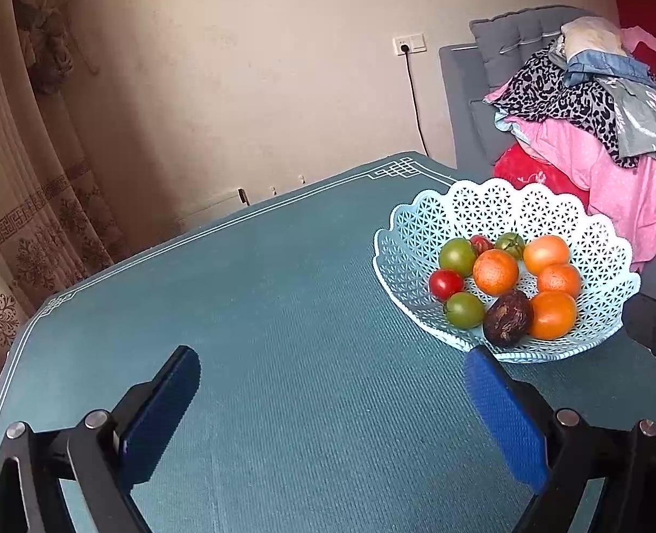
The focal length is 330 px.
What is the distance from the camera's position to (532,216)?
0.279 m

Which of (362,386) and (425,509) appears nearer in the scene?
(425,509)

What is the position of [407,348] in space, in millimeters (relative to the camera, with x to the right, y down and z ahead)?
(60, 63, 242)

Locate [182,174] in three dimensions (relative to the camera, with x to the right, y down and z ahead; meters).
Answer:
(-0.617, -0.386, 1.270)

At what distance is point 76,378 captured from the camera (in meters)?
0.284

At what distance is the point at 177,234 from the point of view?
139.0cm

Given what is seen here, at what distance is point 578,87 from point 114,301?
1488mm

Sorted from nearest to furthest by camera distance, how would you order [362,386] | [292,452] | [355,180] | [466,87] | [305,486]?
[305,486] → [292,452] → [362,386] → [355,180] → [466,87]

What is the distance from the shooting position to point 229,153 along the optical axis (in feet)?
4.251

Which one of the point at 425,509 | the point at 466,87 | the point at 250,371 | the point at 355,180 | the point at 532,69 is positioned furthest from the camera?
the point at 466,87

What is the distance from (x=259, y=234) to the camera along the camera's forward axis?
0.448 metres

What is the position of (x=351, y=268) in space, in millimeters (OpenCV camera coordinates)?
(24, 2, 339)

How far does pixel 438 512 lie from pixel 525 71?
1.679 meters

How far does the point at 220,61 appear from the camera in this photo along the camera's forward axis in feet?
3.580

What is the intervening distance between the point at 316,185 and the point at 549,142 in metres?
1.095

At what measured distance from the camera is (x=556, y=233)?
0.259 metres

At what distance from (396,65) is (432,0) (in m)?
0.438

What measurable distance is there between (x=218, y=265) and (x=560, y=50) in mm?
1523

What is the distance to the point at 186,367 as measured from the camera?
10.0 centimetres

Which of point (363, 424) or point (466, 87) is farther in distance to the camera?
point (466, 87)

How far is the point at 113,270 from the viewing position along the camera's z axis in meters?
0.485

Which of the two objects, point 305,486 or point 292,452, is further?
point 292,452

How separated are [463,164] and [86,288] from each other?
5.545 ft
